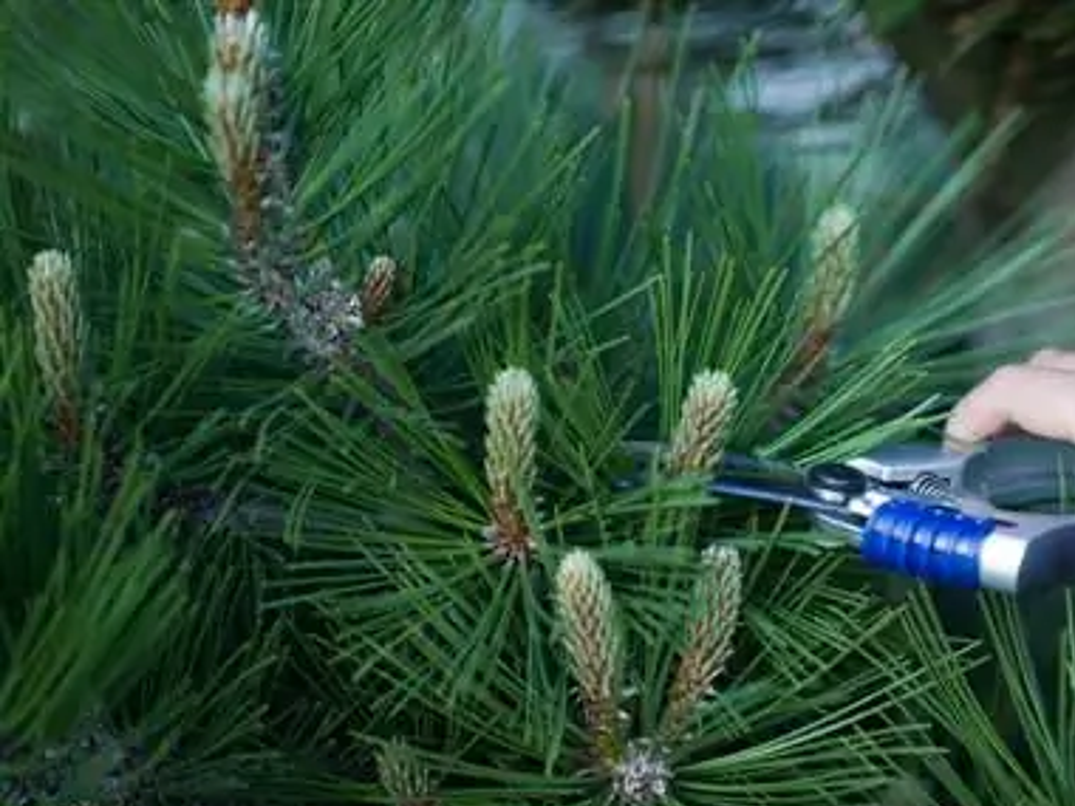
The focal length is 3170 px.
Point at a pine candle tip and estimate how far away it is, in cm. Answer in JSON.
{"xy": [592, 649], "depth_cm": 84.6}
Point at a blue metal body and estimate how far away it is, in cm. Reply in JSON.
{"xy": [926, 541], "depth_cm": 83.4}
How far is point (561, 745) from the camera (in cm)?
88.0
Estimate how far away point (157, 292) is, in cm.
86.8
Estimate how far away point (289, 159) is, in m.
0.85
